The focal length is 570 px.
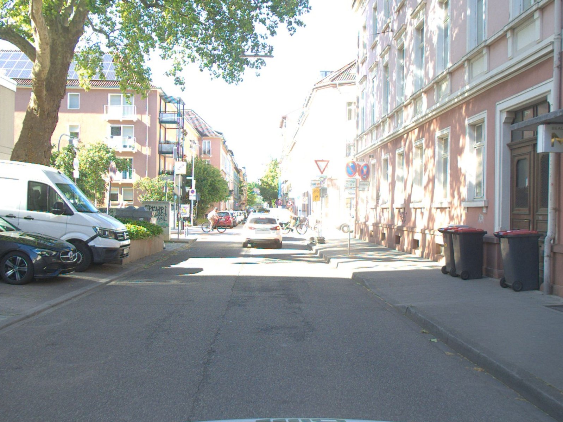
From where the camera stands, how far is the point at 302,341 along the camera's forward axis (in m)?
7.08

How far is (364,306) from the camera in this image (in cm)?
975

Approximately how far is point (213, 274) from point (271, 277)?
1642 millimetres

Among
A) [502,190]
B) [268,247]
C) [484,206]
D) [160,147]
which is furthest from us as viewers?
[160,147]

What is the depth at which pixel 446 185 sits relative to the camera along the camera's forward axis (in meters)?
16.8

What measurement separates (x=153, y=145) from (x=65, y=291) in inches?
1699

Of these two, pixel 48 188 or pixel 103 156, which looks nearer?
pixel 48 188

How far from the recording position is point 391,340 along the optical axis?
7160 mm

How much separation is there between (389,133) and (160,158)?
115 feet

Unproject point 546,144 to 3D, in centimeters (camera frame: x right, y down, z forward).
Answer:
(401, -95, 867)

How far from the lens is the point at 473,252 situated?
1243 centimetres

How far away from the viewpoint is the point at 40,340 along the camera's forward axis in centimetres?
690

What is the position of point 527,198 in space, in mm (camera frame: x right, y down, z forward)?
(5047, -253, 11766)

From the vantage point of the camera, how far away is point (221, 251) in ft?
75.8

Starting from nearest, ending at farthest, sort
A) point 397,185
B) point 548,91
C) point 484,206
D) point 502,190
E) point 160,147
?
point 548,91
point 502,190
point 484,206
point 397,185
point 160,147

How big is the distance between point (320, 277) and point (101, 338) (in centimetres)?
802

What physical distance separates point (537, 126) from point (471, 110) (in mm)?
5217

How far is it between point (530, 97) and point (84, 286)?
9739 millimetres

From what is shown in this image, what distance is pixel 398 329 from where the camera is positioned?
25.9ft

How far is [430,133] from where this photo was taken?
693 inches

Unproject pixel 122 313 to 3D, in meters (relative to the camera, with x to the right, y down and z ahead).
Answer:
(-2.47, 1.52, 8.77)

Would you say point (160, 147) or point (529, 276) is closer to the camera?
point (529, 276)

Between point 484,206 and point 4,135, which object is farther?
point 4,135
